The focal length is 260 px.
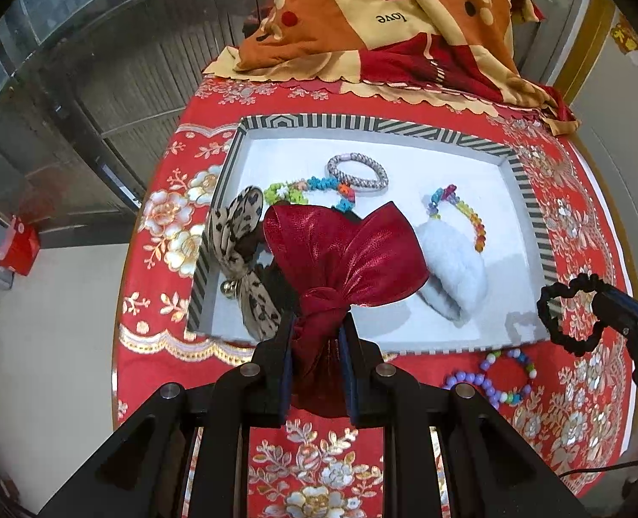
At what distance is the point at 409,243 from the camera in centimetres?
12.4

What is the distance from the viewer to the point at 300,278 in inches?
4.57

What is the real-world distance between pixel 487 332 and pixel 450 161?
193 millimetres

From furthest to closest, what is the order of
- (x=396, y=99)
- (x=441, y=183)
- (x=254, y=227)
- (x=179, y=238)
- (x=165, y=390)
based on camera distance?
1. (x=396, y=99)
2. (x=441, y=183)
3. (x=179, y=238)
4. (x=254, y=227)
5. (x=165, y=390)

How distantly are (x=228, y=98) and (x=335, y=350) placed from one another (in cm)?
37.7

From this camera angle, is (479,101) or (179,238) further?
(479,101)

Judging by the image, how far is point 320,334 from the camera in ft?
0.347

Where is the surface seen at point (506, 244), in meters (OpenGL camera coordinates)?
(0.200, 0.015, -0.228)

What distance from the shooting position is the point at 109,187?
0.854m

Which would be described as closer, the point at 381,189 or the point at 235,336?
the point at 235,336

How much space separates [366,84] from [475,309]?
0.338m

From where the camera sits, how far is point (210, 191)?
25.5 cm

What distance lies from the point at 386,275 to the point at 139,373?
0.733ft

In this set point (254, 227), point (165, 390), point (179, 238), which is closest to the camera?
point (165, 390)

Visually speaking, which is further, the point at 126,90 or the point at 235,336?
the point at 126,90

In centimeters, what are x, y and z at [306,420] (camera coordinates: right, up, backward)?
(-0.9, -12.6, -17.7)

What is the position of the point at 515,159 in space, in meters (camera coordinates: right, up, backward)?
(0.237, 0.120, -0.235)

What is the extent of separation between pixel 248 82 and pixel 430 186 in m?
0.318

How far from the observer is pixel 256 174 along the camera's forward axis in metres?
0.259

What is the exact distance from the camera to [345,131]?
26.3cm

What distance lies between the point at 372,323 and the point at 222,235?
136 mm

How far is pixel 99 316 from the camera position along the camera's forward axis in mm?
988

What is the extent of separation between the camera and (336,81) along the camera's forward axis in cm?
32.7
